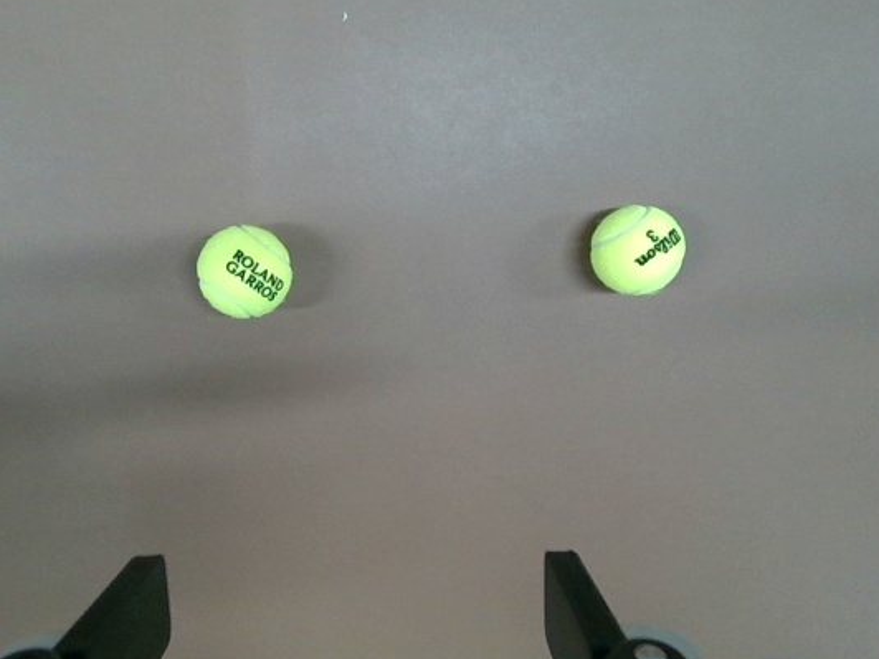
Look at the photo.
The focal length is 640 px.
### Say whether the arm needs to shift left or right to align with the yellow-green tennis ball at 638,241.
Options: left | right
right

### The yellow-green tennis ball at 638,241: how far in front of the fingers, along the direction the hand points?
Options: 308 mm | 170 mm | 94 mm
308 mm

